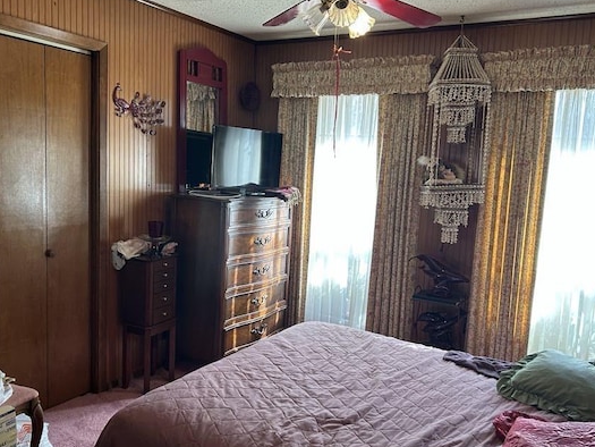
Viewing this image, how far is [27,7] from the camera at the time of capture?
294 cm

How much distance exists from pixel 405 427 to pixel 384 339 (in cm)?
99

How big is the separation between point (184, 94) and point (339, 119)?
1275 millimetres

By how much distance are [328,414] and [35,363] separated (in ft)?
6.64

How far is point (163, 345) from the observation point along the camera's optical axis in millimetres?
4120

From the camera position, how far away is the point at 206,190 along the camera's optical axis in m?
4.21

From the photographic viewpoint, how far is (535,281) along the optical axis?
3840mm

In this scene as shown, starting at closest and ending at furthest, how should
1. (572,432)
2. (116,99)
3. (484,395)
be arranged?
(572,432) → (484,395) → (116,99)

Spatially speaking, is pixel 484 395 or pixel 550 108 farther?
pixel 550 108

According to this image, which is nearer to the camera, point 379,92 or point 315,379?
point 315,379

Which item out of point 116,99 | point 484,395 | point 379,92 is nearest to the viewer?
point 484,395

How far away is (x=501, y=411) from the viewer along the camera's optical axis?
7.22ft

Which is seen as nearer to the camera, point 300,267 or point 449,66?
point 449,66

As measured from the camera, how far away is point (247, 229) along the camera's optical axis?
4.02 metres

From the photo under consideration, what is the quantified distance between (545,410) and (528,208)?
196cm

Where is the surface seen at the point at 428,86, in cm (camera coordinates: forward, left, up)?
(407, -97, 101)

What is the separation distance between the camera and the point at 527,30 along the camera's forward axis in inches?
150

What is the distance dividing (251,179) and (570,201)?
2.31m

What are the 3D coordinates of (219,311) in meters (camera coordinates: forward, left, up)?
(3.88, 0.56, -0.63)

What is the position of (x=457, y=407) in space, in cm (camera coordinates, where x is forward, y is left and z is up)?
(223, -64, -74)

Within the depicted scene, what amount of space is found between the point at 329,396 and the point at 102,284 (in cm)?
196

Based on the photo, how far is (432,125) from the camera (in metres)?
4.14

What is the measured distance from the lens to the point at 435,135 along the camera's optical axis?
4.07 metres
